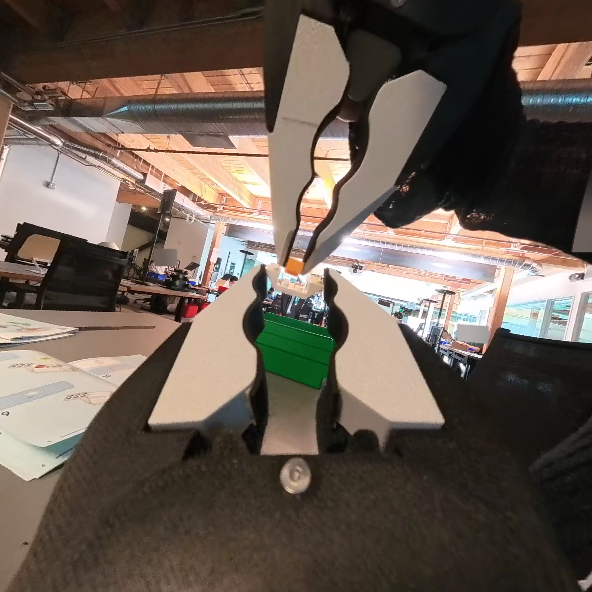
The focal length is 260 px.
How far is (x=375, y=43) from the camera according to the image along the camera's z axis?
0.11 meters

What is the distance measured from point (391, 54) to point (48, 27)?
4.83 meters

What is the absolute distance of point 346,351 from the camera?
8.3cm

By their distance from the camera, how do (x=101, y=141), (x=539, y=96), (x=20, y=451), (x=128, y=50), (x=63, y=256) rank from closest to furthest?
(x=20, y=451)
(x=63, y=256)
(x=539, y=96)
(x=128, y=50)
(x=101, y=141)

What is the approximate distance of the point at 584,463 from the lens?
0.579 ft

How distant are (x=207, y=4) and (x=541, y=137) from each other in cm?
338.8

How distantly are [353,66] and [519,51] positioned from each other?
3328 mm

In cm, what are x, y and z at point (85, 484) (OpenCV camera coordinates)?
(-4.1, 3.7, 5.3)

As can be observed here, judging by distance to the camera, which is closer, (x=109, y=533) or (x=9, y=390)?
(x=109, y=533)

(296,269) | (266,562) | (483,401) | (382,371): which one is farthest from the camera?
(483,401)

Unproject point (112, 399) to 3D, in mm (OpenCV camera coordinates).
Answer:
(-47, 27, 68)

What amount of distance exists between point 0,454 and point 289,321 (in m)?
0.58

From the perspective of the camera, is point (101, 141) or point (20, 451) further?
point (101, 141)

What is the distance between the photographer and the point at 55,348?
40.2 cm

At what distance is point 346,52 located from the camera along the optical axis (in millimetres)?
119

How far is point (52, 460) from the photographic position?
191mm

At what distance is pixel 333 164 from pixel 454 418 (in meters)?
5.10

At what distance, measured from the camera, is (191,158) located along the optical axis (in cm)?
499.3

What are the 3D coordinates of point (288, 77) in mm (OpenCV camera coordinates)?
(-3, -89, 107)

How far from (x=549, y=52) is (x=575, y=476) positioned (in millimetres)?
3398

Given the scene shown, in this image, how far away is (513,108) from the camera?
7.02 inches

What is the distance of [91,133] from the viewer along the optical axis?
15.810 feet

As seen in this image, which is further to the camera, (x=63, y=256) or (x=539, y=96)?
(x=539, y=96)
